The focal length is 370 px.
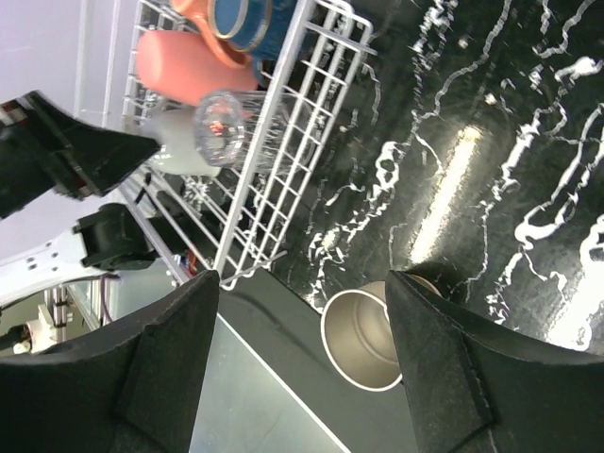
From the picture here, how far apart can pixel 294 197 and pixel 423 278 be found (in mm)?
170

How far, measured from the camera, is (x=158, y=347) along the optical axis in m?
0.087

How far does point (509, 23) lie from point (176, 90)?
28.6 cm

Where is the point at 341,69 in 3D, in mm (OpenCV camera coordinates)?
(34, -155, 354)

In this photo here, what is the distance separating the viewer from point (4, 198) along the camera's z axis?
31.2cm

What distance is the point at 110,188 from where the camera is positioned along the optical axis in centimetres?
34.8

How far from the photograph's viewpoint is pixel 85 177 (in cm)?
33.2

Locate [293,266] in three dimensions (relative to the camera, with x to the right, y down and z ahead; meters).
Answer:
(-0.014, 0.042, 0.435)

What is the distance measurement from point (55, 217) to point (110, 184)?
1.641 ft

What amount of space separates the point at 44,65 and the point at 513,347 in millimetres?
776

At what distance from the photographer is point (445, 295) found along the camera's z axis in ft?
1.024

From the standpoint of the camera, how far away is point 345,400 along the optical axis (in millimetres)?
402

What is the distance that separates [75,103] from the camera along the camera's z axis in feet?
2.135

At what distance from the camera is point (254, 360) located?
0.510 m

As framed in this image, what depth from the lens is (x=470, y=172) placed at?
0.938 ft

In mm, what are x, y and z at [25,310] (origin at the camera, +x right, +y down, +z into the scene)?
(-1013, 288, 1322)

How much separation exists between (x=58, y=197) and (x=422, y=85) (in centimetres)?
72.0

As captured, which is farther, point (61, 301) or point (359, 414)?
point (61, 301)

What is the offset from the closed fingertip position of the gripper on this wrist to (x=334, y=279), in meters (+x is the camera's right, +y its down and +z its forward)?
(0.032, 0.033, 0.246)

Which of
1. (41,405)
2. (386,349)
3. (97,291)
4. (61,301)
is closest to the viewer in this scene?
(41,405)

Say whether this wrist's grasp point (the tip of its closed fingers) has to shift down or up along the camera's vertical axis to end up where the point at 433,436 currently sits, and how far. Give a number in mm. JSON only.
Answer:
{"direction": "down", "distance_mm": 34}

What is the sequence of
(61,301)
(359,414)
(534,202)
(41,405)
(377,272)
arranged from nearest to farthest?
(41,405)
(534,202)
(377,272)
(359,414)
(61,301)

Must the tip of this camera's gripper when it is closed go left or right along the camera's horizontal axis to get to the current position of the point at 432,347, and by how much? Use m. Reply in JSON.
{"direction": "right", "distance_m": 0.034}

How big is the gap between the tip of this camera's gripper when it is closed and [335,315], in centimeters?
16.8

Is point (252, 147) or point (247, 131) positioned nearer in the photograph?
point (252, 147)

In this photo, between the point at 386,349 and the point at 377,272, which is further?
the point at 377,272

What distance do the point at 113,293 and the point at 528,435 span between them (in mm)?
965
